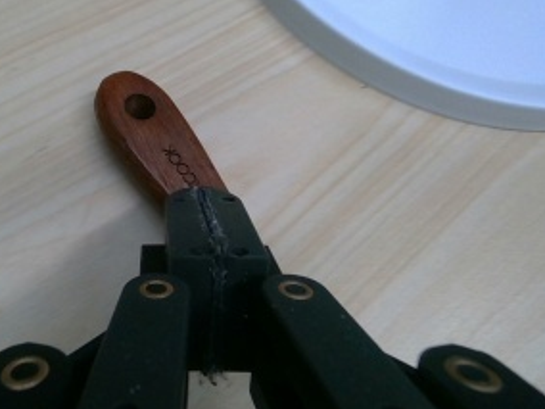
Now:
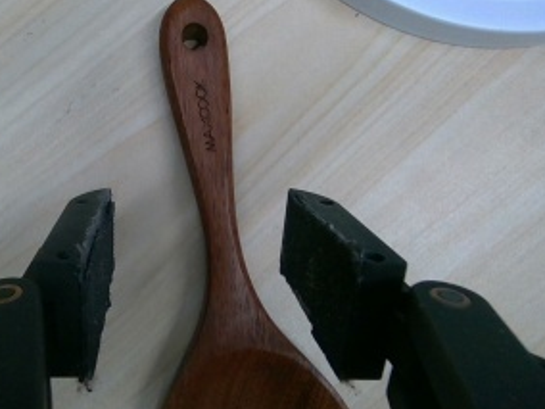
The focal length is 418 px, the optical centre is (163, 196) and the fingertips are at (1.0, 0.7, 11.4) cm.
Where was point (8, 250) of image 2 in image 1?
out of view
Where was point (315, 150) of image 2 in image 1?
[337, 215]
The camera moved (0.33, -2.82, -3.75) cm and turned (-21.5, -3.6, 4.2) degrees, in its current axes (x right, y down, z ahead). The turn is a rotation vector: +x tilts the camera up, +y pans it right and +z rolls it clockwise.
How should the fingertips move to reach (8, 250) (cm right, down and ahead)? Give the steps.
Match in image 1: out of view, so can't triangulate
Estimated depth ~ 15.4 cm
Right of the camera = (x - centre x) * depth / focal length = (8 - 163) * 15.4 / 418 = -5.7 cm
Down from the camera = (y - centre y) * depth / focal length = (250 - 196) * 15.4 / 418 = 2.0 cm
From the fingertips = (right, down, depth) - fingertips = (-5.7, 2.0, 15.4) - (1.0, 0.7, 11.4) = (-6.7, 1.3, 4.0) cm
If I closed now, would that point be between the fingertips? no
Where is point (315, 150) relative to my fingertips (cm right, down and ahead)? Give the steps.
Match in image 1: (337, 215)
Lens distortion: small
Without the rotation = (337, 215) rotated by (21.5, 3.6, -4.2) degrees = (376, 35)
Parallax in y = 35 - 150 = -115 px
Pixels from centre = 35 - 196 = -161 px
Depth = (focal length * move down - pixels from centre * move ahead) / parallax = (418 * (-2.82) - (-161) * (-3.75)) / (-115) = (-1178.76 - 603.75) / (-115) = -1782.51 / (-115) = 15.5 cm
Right of the camera = (x - centre x) * depth / focal length = (315 - 163) * 15.5 / 418 = 5.6 cm
Down from the camera = (y - centre y) * depth / focal length = (150 - 196) * 15.5 / 418 = -1.7 cm
From the fingertips = (right, down, depth) - fingertips = (5.6, -1.7, 15.5) - (1.0, 0.7, 11.4) = (4.6, -2.4, 4.1) cm
If I closed now, would that point be between the fingertips? no
